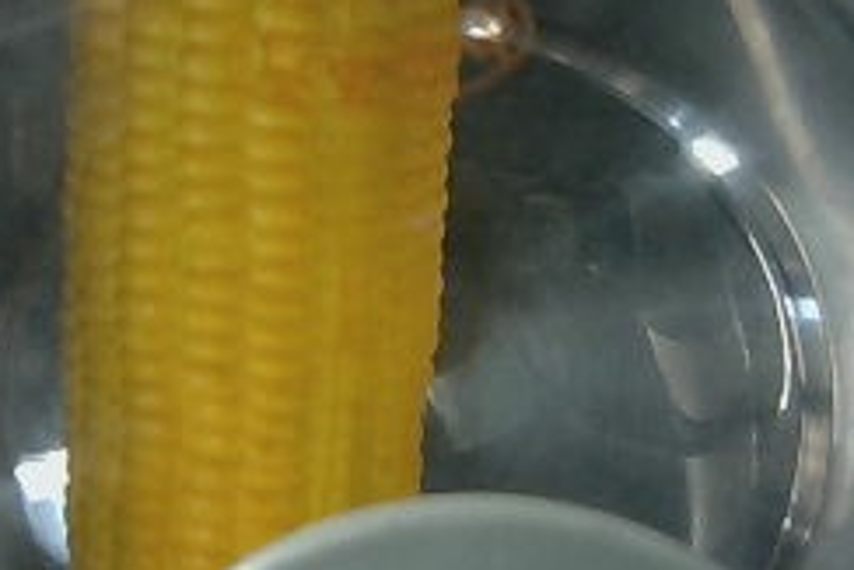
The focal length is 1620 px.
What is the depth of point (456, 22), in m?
0.21
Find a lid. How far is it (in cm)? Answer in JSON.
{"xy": [302, 5], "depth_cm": 19.5}
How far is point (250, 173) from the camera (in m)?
0.20
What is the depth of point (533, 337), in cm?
26.3
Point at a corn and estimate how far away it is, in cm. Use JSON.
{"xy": [264, 103], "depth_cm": 19.6}
